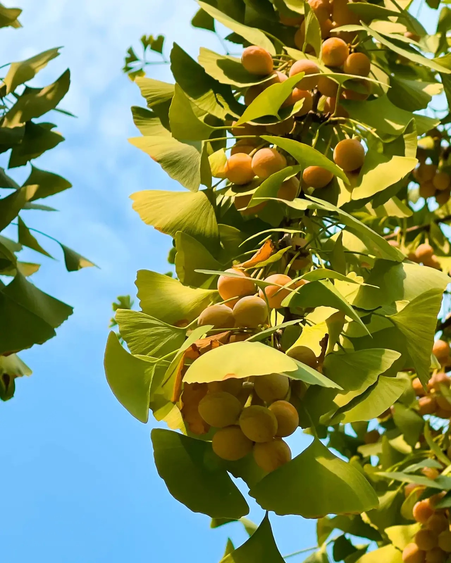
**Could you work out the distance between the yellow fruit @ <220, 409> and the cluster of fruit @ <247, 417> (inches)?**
0.7 inches.

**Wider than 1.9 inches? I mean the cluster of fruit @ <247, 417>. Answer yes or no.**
Yes.

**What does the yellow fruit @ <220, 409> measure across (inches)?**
1.0 inches.

